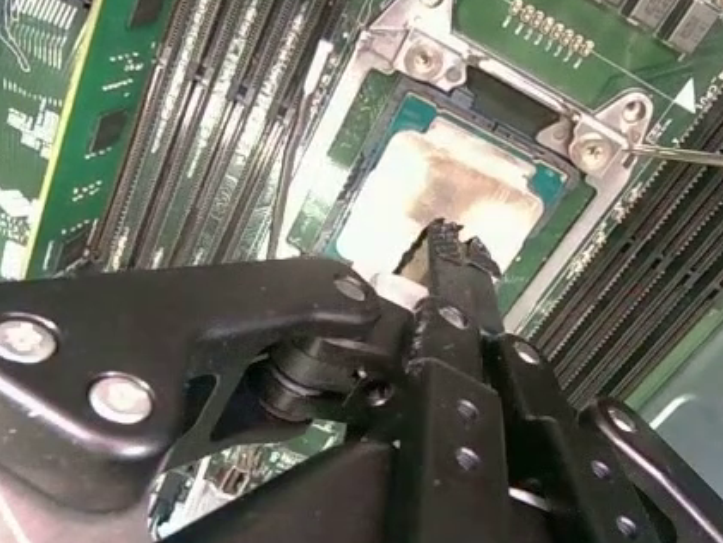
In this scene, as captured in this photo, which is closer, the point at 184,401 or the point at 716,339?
the point at 184,401

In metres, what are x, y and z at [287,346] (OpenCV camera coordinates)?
(-0.011, 0.012, 0.106)

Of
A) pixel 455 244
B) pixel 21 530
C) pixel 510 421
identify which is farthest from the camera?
pixel 455 244

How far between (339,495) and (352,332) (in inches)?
1.43

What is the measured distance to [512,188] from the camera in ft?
0.553

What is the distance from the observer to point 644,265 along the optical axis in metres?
0.179

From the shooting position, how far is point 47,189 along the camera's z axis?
0.146 m

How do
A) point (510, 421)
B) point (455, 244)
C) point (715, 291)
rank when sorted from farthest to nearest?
1. point (715, 291)
2. point (455, 244)
3. point (510, 421)

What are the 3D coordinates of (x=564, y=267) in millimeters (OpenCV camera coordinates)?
(56, -1, 185)

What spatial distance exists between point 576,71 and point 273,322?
4.09 inches

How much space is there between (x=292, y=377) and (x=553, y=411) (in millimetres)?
43

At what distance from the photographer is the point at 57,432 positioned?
64 mm

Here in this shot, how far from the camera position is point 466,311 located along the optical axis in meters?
0.130

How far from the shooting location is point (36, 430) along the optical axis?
64mm

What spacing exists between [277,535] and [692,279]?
15.7 centimetres

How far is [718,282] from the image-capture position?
0.184m

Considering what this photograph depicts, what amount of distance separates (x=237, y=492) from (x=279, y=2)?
5.91 inches

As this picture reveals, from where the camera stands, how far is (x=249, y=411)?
0.347ft

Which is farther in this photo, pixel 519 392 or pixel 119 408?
pixel 519 392

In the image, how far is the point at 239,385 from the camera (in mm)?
108

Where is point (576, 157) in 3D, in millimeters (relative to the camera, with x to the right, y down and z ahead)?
(53, -28, 166)

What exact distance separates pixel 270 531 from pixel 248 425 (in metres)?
0.039

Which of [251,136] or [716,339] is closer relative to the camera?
[251,136]
